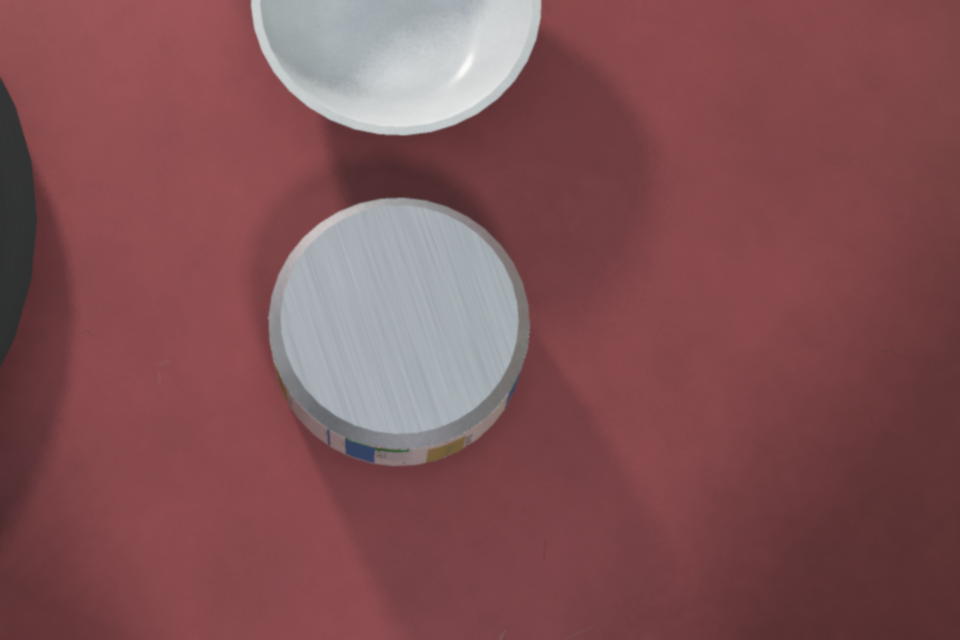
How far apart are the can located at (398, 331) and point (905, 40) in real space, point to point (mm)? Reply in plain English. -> I'd say 222 mm.
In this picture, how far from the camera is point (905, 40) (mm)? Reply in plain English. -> Roughly 729 mm from the viewpoint.
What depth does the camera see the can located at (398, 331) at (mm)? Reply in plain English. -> Around 652 mm.
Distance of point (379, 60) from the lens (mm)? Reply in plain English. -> The camera is 711 mm from point (379, 60).
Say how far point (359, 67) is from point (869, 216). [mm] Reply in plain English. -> Looks like 187 mm.
